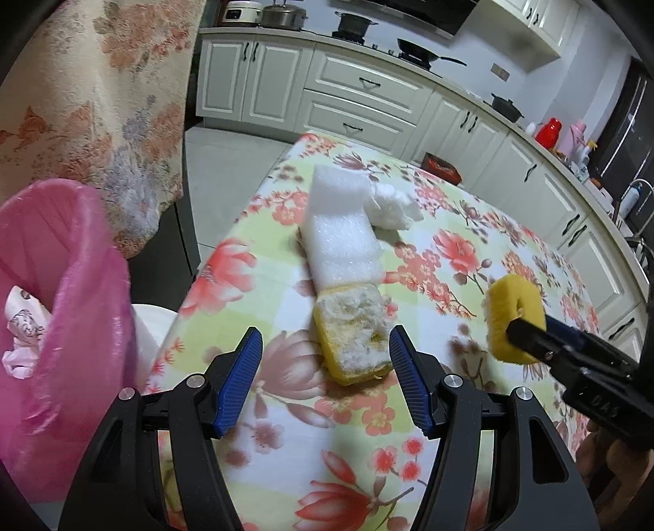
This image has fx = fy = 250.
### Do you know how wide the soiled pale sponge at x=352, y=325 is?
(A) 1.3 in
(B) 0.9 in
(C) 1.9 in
(C) 1.9 in

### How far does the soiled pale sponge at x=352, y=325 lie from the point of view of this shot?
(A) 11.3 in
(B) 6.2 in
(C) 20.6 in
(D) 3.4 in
(B) 6.2 in

